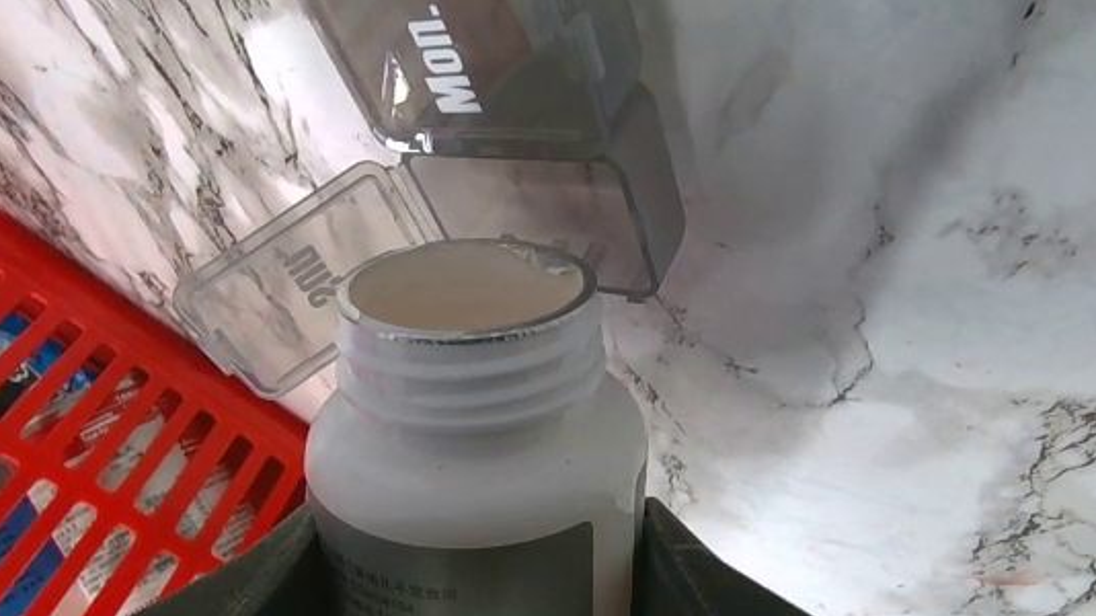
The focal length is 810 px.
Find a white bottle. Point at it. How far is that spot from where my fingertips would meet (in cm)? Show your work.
Where the fingertips would meet: pixel (494, 501), depth ≈ 14.9 cm
White bottle: pixel (475, 467), depth ≈ 10.1 cm
Ahead = object depth − fingertip depth = 10.1 − 14.9 = -4.8 cm
Right of the fingertips ≈ 0.0 cm
Down from the fingertips ≈ -1.0 cm
Straight-line distance = √(ahead² + right² + down²) = √((-4.8)² + 0.0² + (-1.0)²) = 4.9 cm
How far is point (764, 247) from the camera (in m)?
0.133
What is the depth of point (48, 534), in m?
0.254
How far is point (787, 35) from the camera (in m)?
0.101
